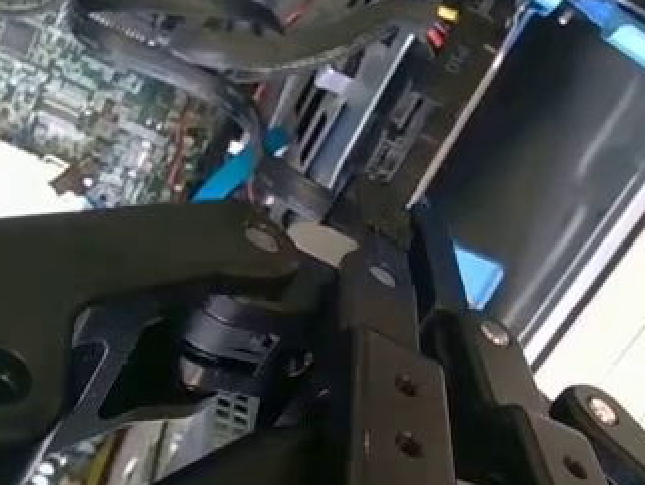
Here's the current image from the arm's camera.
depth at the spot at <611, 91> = 23.9 cm.
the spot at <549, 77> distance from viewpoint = 27.5 cm.
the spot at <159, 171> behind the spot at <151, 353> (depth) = 23.8 cm.
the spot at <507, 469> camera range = 9.3 cm.
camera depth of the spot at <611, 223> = 20.6 cm.
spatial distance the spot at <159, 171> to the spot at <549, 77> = 16.6 cm.
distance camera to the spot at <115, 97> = 32.8 cm.
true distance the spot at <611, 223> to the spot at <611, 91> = 5.4 cm.
